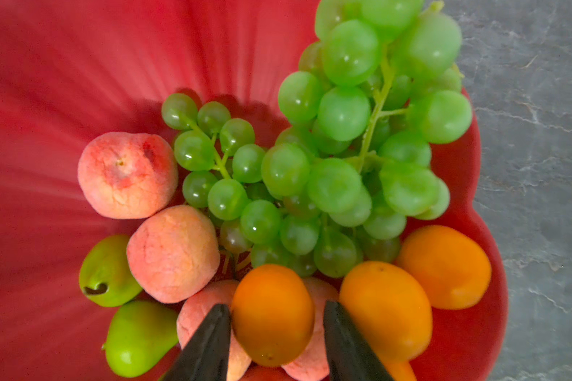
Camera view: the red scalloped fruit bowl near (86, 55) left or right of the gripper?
Left.
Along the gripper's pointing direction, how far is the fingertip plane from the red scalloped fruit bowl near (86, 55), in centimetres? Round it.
Approximately 6 centimetres.
